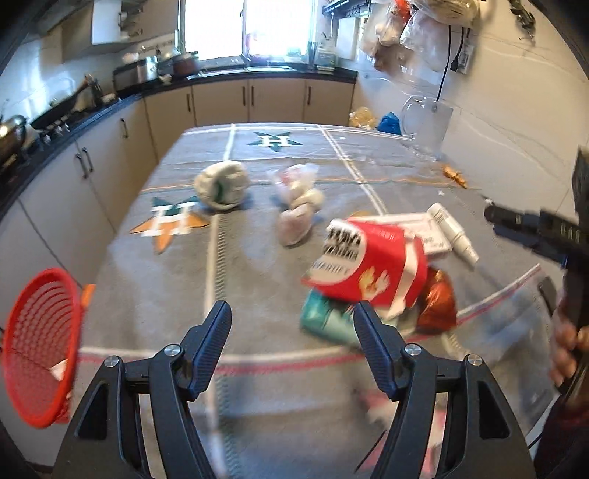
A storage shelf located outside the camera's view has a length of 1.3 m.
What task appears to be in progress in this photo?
A gripper appears to be positioned to pick up or sort the assorted items on the table.
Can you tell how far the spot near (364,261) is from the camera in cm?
15
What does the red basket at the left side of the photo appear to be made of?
The red basket appears to be made of plastic.
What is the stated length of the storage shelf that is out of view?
1.3 m
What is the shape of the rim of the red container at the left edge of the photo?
The rim of the red container is round.
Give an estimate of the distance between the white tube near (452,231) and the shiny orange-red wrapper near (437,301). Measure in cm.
13
